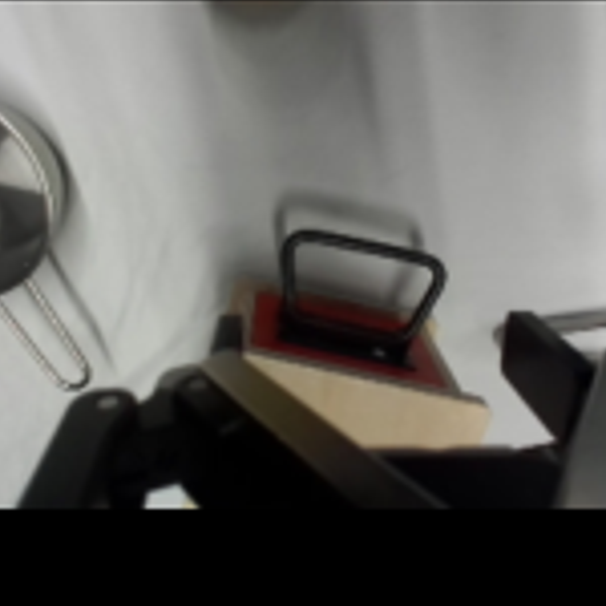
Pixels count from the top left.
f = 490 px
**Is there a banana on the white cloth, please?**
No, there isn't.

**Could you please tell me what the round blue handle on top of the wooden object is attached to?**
The handle is actually black and roughly rectangular, and it is attached to a red panel.

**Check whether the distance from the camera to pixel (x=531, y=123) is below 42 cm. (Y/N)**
Y.

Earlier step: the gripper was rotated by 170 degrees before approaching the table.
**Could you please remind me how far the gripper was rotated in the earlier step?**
170 degrees.

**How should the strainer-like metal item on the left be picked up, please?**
Gently, by its wire loop handle.

